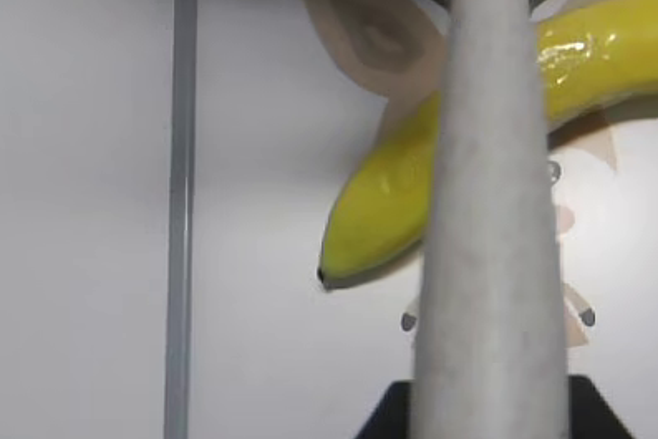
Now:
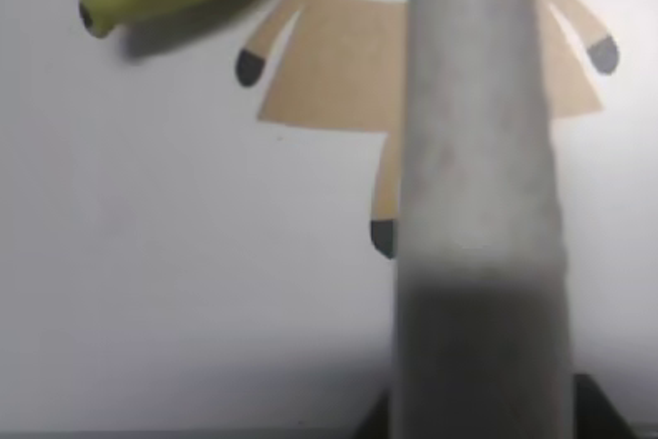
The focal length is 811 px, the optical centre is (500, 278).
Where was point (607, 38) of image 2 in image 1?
[589, 309]
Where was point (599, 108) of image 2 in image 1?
[586, 342]
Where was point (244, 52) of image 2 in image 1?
[408, 313]
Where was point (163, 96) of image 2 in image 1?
[363, 335]
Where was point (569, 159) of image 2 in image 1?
[572, 367]
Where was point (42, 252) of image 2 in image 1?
[290, 418]
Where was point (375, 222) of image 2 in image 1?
hidden
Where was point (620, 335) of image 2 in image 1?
out of view
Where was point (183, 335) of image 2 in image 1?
out of view
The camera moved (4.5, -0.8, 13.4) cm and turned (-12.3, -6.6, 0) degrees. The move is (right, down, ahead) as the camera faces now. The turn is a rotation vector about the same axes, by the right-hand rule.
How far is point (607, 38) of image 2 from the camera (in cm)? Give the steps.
Match in image 1: (589, 309)
Lens distortion: small
Corrected for the turn = (589, 309) rotated by (12.3, 6.6, 0) degrees = (688, 132)
Shift in y = 132 - 38 = 94 px
Pixels from centre = 132 - 278 = -146 px
Depth = (focal length * move down - pixels from centre * move ahead) / shift = (811 * (-0.8) - (-146) * 13.4) / 94 = (-648.8 - (-1956.4)) / 94 = 1307.6 / 94 = 13.9 cm
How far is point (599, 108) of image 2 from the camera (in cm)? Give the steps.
Match in image 1: (586, 342)
Lens distortion: small
Corrected for the turn = (586, 342) rotated by (12.3, 6.6, 0) degrees = (683, 166)
Shift in x = 683 - 599 = 84 px
Pixels from centre = 683 - 500 = 183 px
Depth = (focal length * move right - pixels from centre * move ahead) / shift = (811 * 4.5 - 183 * 13.4) / 84 = (3649.5 - 2452.2) / 84 = 1197.3 / 84 = 14.3 cm
